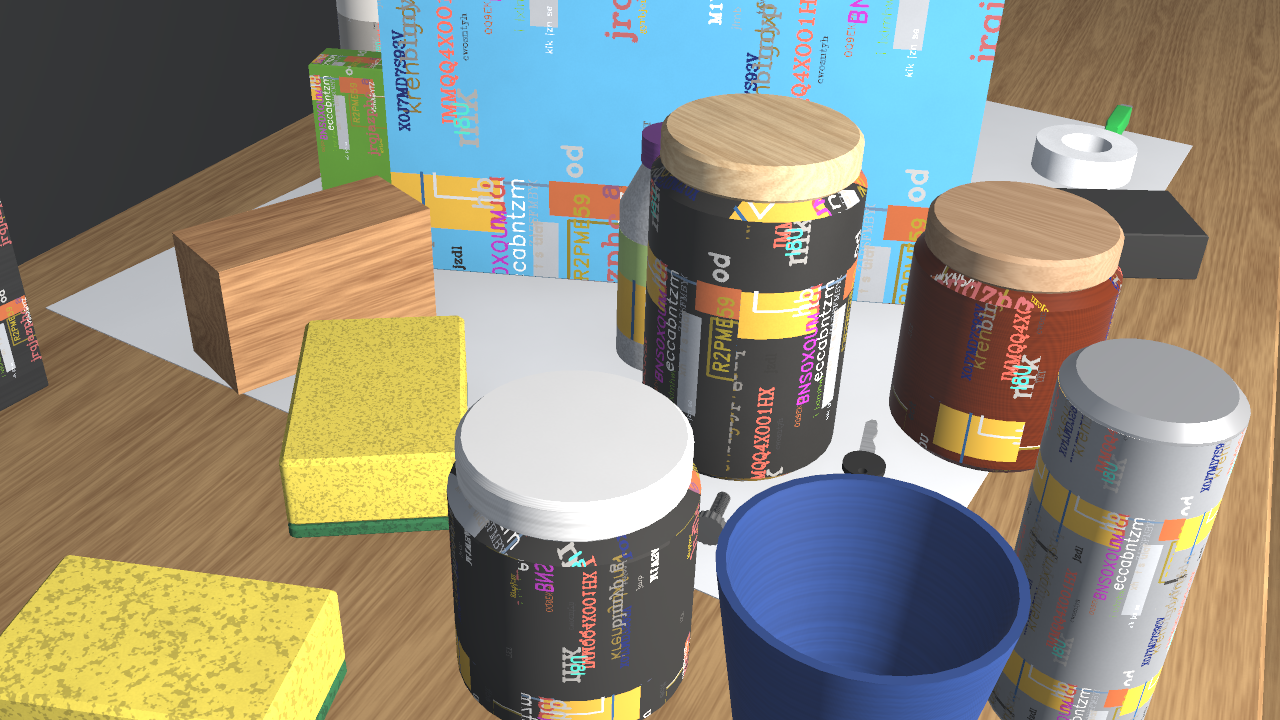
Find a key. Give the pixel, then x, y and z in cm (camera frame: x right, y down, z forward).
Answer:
(865, 455), at (9.8, 4.2, 54.9)

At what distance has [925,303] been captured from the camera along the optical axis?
525 mm

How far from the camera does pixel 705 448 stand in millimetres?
522

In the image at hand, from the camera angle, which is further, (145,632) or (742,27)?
(742,27)

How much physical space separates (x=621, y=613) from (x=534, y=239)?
32.3 centimetres

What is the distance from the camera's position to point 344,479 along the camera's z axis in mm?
481

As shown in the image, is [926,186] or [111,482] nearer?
[111,482]

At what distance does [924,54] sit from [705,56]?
0.341ft

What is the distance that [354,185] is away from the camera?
0.62 m

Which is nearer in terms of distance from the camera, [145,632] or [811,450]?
[145,632]

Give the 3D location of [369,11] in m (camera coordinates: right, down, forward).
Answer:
(-0.166, -0.214, 0.773)

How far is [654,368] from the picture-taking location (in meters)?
0.53

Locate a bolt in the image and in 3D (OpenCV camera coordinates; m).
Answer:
[713,520], at (0.029, 0.063, 0.491)

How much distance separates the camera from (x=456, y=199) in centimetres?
66.2

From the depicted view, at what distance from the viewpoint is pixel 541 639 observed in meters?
0.39

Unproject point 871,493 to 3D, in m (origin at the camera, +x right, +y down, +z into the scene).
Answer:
(0.072, 0.042, 0.394)

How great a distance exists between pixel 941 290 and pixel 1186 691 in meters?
0.18

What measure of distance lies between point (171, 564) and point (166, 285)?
0.23m

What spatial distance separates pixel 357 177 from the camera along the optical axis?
2.388 feet
